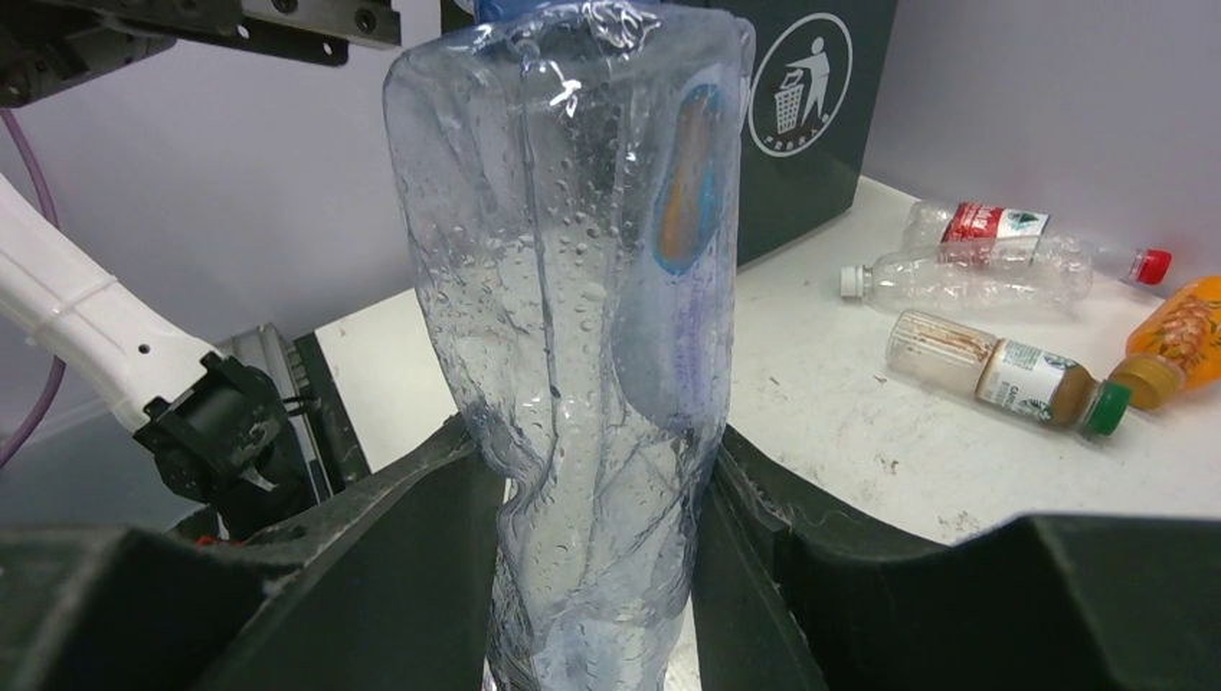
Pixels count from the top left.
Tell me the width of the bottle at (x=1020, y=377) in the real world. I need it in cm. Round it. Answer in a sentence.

In reality, the bottle at (x=1020, y=377) is 5 cm wide.

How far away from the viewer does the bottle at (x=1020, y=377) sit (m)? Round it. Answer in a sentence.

The z-distance from the camera to the bottle at (x=1020, y=377) is 0.48 m.

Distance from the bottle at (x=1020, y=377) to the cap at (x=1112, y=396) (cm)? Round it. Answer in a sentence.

A straight line from the cap at (x=1112, y=396) to the bottle at (x=1020, y=377) would be 6 cm long.

